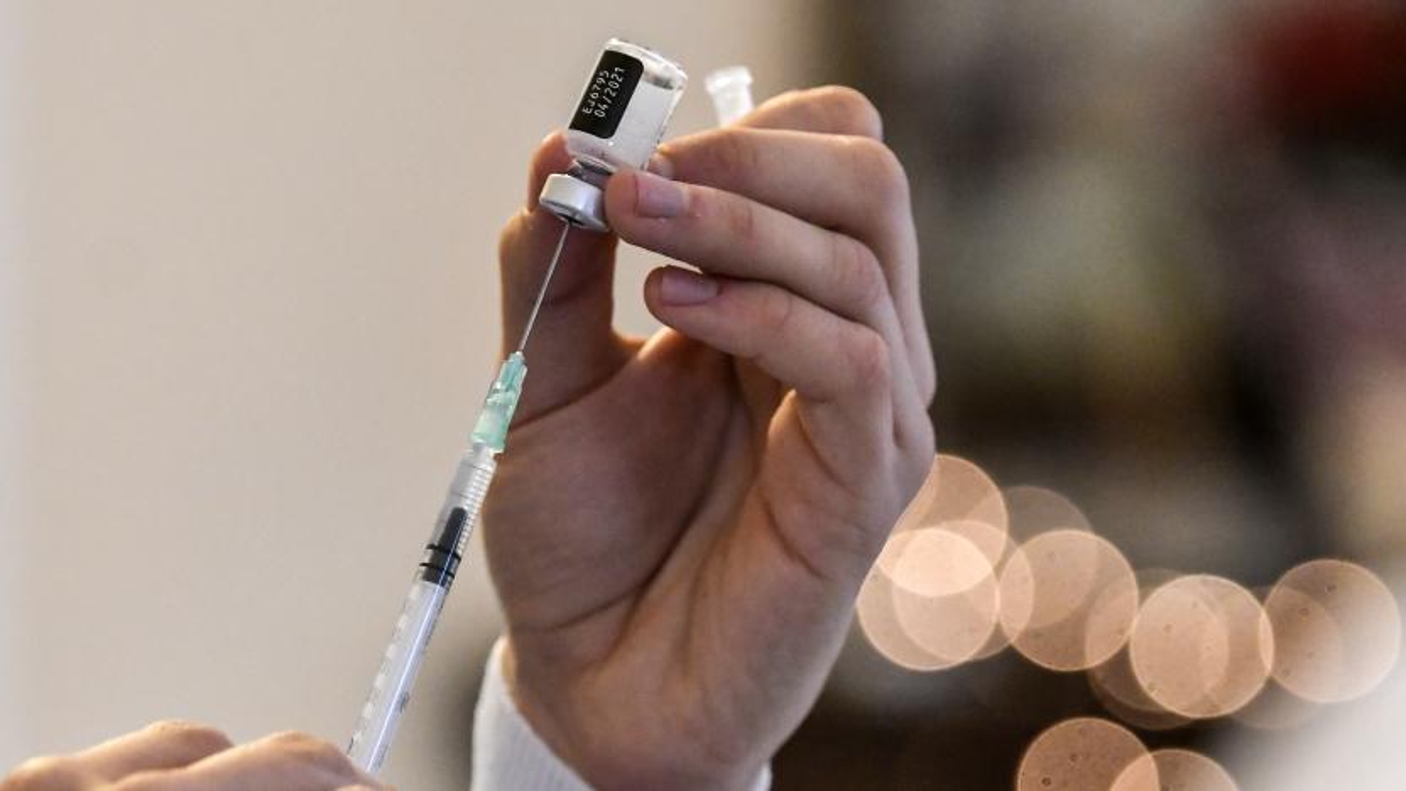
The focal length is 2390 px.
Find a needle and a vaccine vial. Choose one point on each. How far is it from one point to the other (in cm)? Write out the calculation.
Needle: pixel (544, 288), depth ~ 45.2 cm
Vaccine vial: pixel (614, 127), depth ~ 40.4 cm
Gap across the image ~ 2.9 cm
Depth gap = 45.2 - 40.4 = 4.8 cm
Straight-line distance = sqrt(gap across the image**2 + depth gap**2) = sqrt(2.9**2 + 4.8**2) = 5.6 cm
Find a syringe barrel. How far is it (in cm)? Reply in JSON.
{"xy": [421, 609], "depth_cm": 41.7}
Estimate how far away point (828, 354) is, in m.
0.430
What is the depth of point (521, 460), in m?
0.489
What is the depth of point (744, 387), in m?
0.502
